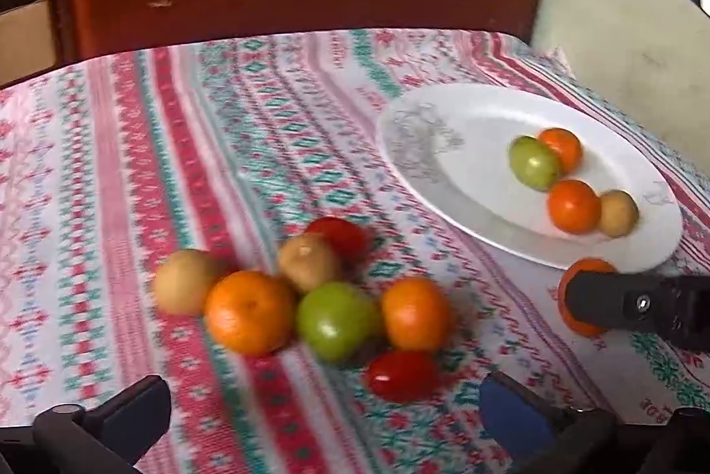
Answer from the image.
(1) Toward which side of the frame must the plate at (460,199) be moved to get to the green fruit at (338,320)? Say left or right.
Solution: Left.
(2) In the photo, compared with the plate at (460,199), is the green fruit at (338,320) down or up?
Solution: Down.
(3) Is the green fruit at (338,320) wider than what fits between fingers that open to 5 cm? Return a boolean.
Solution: False
